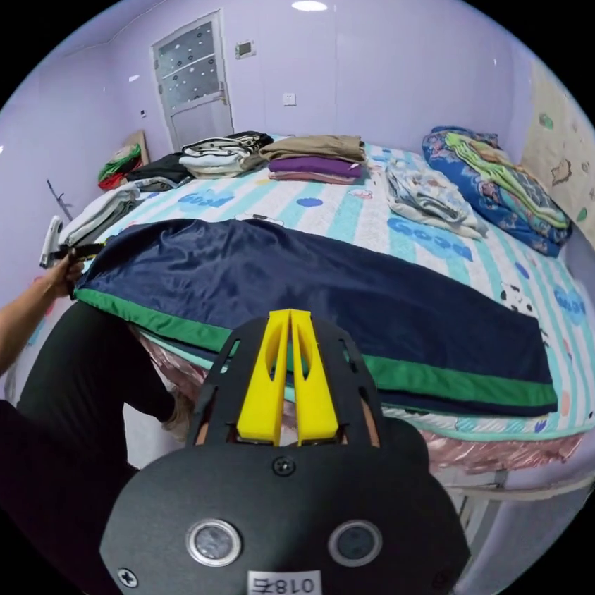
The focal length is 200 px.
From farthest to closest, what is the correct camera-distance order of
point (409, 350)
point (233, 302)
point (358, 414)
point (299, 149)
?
point (299, 149), point (233, 302), point (409, 350), point (358, 414)

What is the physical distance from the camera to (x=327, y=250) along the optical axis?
0.392 m

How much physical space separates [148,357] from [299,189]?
79.4 centimetres

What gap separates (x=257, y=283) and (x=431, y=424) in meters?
0.383

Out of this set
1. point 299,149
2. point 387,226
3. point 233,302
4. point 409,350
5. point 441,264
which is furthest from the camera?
point 299,149

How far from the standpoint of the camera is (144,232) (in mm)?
439

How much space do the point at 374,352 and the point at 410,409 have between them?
11.0cm

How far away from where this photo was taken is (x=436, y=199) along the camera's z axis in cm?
50.7

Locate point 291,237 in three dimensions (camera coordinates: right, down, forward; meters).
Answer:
(-0.012, -0.127, 0.414)

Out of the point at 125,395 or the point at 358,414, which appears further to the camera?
the point at 125,395

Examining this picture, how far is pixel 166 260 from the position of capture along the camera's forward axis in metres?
0.405

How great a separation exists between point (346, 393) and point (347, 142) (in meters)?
0.958

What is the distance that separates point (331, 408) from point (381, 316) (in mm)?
262

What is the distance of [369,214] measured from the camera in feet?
1.864

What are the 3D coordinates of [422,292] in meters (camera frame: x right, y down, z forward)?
(0.231, -0.012, 0.328)

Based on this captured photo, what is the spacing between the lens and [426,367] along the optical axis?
0.240 metres

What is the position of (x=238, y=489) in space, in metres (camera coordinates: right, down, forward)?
(-0.015, 0.048, 0.034)

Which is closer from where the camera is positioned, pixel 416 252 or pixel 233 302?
pixel 233 302

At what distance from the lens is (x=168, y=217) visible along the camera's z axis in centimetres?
61.4

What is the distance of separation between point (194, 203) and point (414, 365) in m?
0.855

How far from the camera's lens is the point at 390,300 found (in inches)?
12.37

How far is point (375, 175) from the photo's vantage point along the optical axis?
782 mm

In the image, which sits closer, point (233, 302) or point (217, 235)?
point (233, 302)
